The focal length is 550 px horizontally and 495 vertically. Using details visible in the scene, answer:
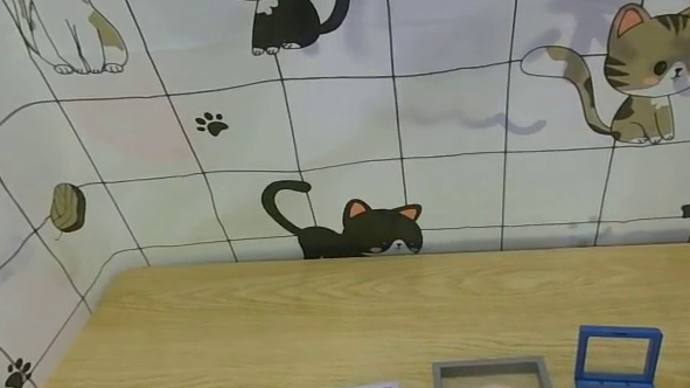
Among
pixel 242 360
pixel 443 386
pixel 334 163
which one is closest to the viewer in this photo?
pixel 443 386

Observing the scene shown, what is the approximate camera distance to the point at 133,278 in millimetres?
754

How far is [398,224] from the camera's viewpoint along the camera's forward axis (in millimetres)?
707

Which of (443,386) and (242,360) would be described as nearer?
(443,386)

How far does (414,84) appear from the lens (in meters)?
0.578

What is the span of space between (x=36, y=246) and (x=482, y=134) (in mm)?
494

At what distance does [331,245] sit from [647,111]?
0.414 m

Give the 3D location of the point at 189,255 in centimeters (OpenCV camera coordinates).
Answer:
(-20.8, 9.3, 76.1)

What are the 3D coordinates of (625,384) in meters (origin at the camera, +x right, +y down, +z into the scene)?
(0.260, 0.196, 0.487)

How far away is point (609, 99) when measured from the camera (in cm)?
57.2

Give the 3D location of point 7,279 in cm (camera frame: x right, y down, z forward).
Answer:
(-32.9, 9.4, 56.7)

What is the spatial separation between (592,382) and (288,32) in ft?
1.547

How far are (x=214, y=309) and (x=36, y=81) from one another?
327 millimetres

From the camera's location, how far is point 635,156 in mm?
614

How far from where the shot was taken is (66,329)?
0.644 meters

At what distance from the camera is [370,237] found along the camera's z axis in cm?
72.2

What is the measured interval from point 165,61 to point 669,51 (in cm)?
49.8

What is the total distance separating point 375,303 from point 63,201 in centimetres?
37.6

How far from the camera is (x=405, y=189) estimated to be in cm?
67.4

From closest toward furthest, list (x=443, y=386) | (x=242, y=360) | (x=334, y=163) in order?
1. (x=443, y=386)
2. (x=242, y=360)
3. (x=334, y=163)

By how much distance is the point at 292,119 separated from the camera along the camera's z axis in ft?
2.033

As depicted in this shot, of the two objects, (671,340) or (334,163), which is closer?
(671,340)

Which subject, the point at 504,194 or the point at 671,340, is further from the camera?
the point at 504,194
